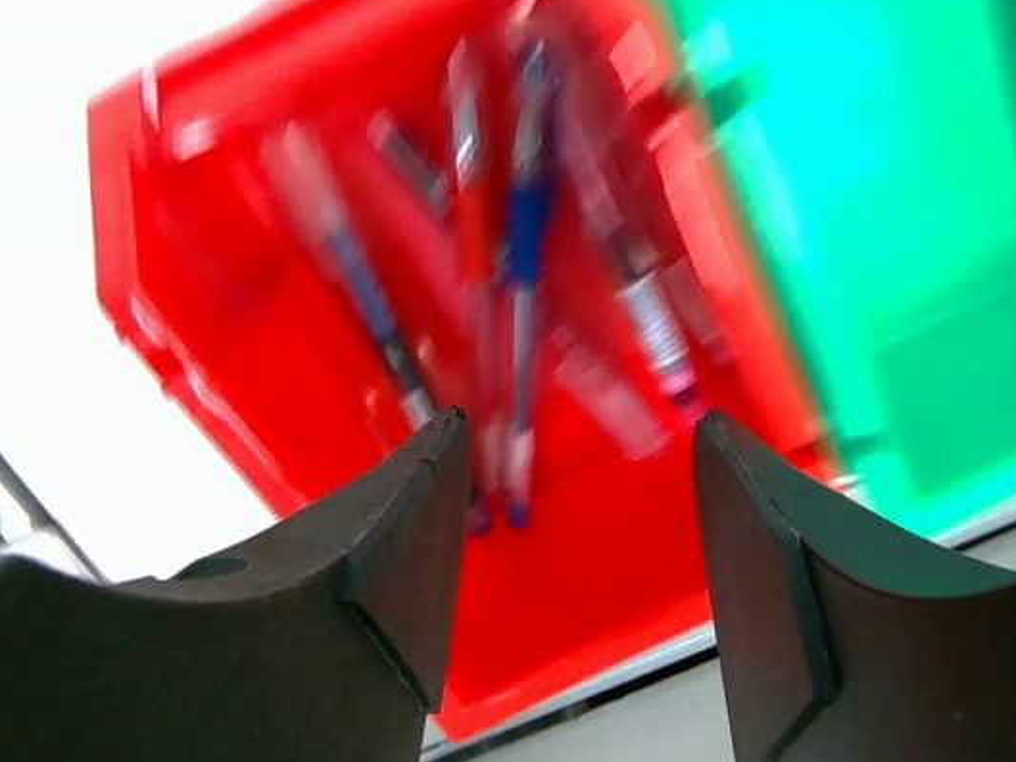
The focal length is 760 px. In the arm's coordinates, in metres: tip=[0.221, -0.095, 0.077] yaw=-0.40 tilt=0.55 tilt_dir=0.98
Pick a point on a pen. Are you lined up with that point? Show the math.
Pen: at (529, 192)
Spot straight below the gripper: (552, 304)
Error right in the picture ~ -0.007 m
Error up in the picture ~ 0.036 m
Picture right, in the arm's axes = (cos(yaw), sin(yaw)) = (cos(-0.40), sin(-0.40)) = (0.921, -0.389)
Picture up, in the arm's axes = (-sin(yaw), cos(yaw)) = (0.389, 0.921)
Move = error right * picture right + error up * picture up = -0.007 * (0.921, -0.389) + 0.036 * (0.389, 0.921) = (0.008, 0.036) m
New position = tip + move = (0.221, -0.095) + (0.008, 0.036) = (0.229, -0.059) m
Distance to move = sqrt(0.008**2 + 0.036**2) = 0.037 m
Lined up (within 0.02 m)? 0.037 >= 0.02, so no
